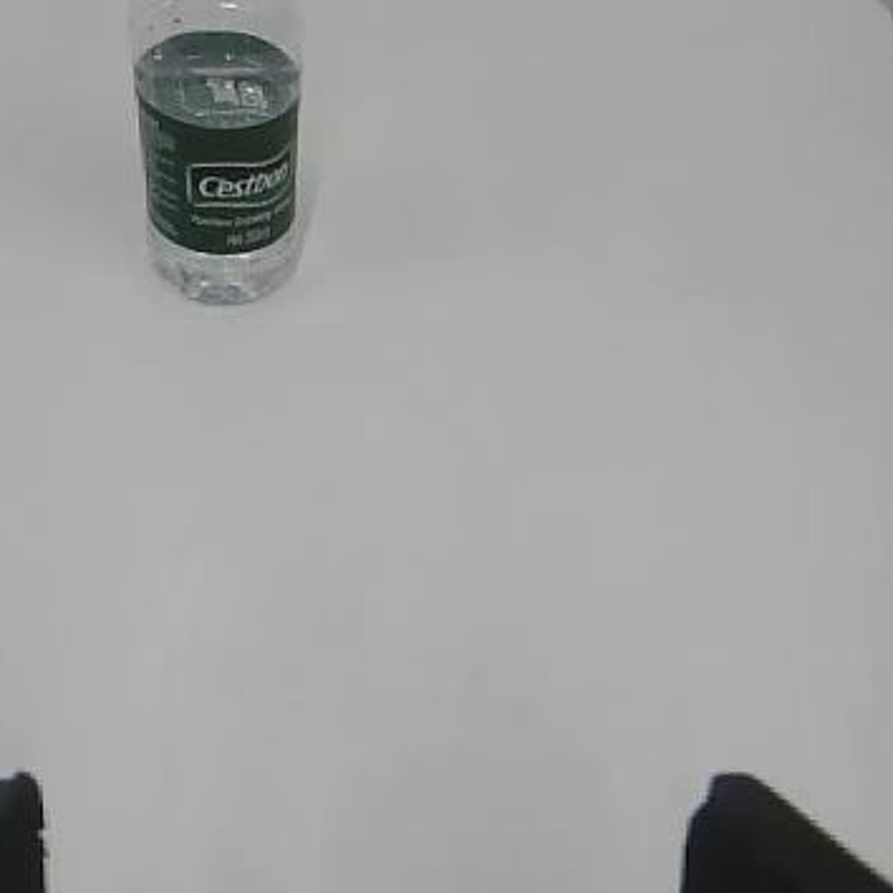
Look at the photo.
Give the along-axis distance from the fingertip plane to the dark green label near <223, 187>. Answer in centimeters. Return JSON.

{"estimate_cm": 35.9}

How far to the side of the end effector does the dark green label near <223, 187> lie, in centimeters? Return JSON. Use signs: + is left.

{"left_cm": 4.2}

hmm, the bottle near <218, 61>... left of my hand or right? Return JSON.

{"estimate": "left"}

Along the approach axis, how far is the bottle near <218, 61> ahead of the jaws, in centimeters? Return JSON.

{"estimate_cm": 34.4}

